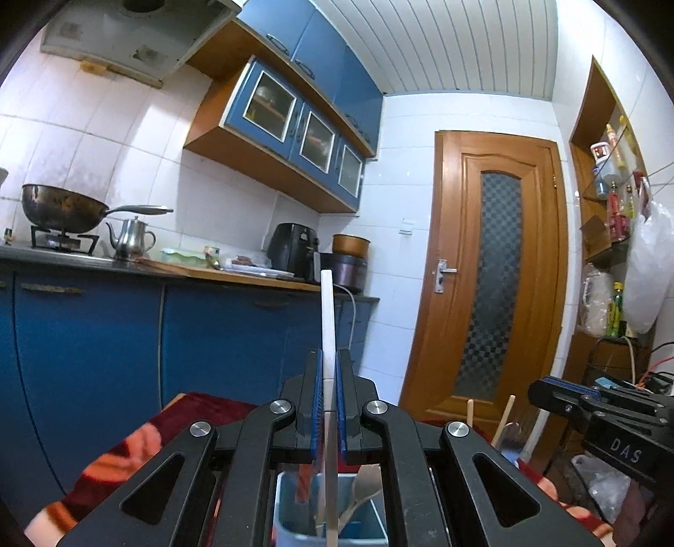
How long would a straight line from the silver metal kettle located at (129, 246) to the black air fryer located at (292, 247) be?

713 mm

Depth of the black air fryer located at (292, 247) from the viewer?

1178 mm

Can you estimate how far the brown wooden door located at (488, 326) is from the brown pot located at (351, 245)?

881 mm

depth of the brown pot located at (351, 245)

1449 mm

